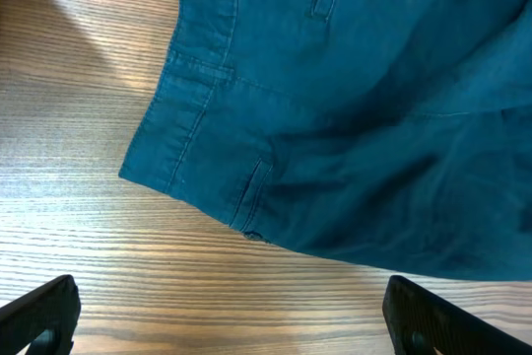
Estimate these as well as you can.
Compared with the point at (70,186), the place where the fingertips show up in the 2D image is lower.
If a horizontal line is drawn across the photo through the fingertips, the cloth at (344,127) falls above it.
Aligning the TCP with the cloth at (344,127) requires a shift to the right.
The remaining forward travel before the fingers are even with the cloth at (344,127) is 21 centimetres.
